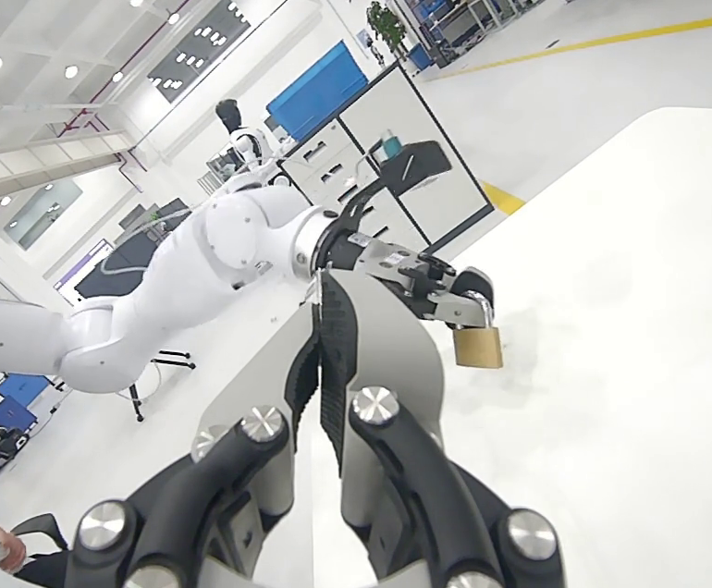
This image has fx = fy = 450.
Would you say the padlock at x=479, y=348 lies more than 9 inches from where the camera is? Yep.
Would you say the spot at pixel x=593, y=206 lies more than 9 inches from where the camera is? Yep.
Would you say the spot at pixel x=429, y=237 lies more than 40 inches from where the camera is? Yep.
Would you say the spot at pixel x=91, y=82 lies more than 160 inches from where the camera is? Yep.
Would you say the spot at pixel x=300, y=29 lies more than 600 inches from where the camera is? Nope.
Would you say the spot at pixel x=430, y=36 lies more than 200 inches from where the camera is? Yep.
